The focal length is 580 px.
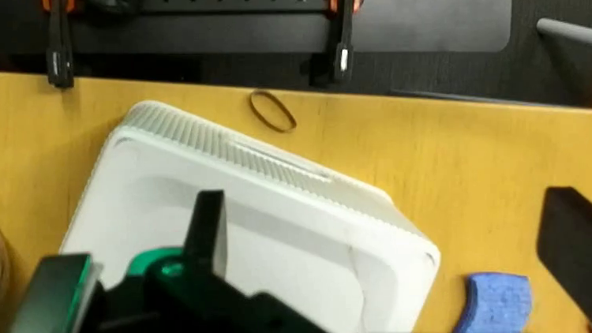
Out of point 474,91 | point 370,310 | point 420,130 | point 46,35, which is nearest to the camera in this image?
point 370,310

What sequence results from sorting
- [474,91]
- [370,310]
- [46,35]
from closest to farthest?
1. [370,310]
2. [46,35]
3. [474,91]

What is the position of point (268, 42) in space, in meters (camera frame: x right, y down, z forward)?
(-0.028, -0.127, 0.588)

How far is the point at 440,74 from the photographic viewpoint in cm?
145.5

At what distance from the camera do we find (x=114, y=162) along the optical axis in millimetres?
411

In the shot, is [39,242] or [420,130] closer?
[39,242]

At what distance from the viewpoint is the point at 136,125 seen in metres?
0.438

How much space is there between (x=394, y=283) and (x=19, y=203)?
14.21 inches

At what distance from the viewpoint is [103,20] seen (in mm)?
564

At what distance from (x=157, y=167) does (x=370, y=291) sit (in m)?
0.186

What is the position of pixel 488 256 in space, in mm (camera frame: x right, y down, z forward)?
(206, 96, 628)

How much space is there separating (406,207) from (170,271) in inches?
20.49

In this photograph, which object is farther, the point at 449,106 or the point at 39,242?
the point at 449,106

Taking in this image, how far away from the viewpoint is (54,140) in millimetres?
545

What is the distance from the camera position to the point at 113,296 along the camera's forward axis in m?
0.113

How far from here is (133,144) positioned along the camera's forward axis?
0.412m

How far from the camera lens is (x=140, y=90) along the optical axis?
0.555 meters

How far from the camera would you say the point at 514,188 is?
626 millimetres

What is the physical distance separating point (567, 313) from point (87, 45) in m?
0.583

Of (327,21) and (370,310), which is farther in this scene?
(327,21)

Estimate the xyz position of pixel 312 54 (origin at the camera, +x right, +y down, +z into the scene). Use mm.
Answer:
(17, -120, 614)

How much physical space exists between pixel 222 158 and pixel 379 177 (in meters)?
0.226

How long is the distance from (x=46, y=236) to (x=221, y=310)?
1.678 feet
